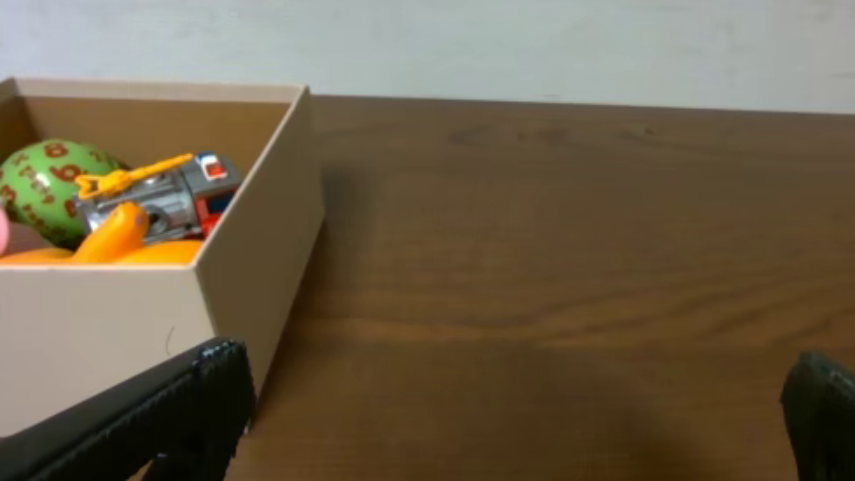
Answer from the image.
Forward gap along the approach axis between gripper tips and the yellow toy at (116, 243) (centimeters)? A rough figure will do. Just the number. 17
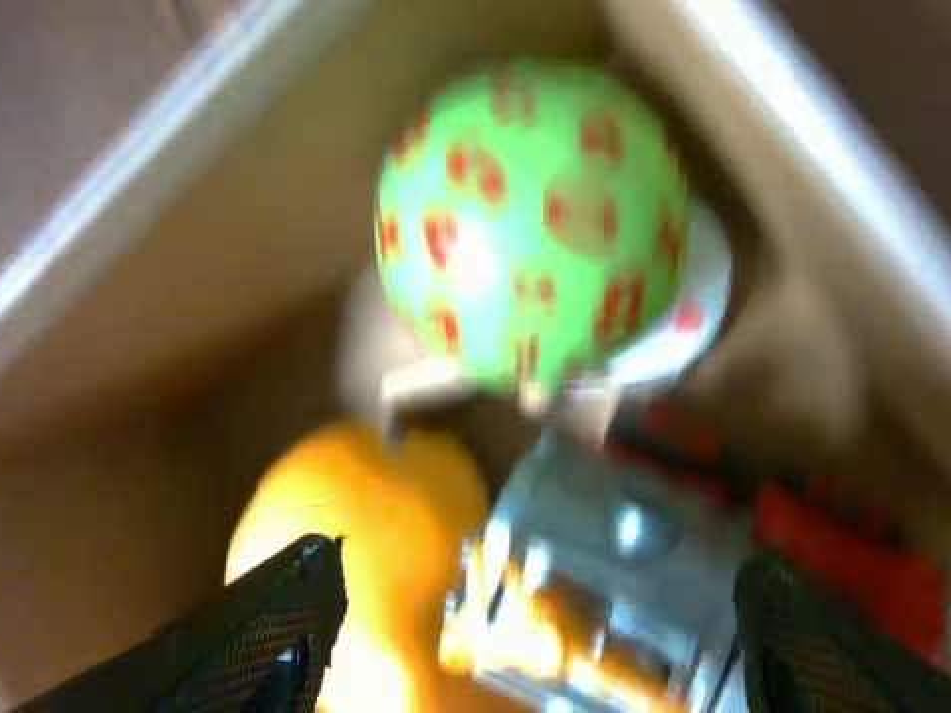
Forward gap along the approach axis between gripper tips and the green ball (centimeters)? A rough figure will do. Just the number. 5
